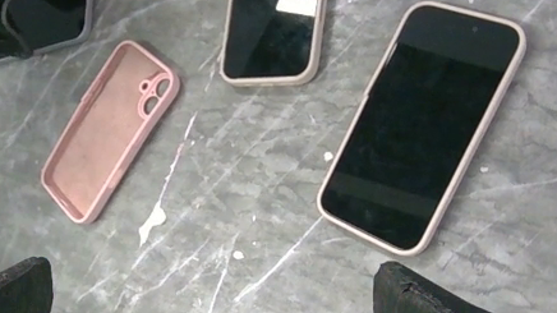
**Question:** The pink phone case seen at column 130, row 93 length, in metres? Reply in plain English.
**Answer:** I'd guess 0.154 m.

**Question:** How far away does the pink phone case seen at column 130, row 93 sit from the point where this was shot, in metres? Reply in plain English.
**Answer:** The pink phone case seen at column 130, row 93 sits about 0.468 m away.

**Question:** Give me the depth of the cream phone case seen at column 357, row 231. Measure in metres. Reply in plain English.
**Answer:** The camera is 0.348 m from the cream phone case seen at column 357, row 231.

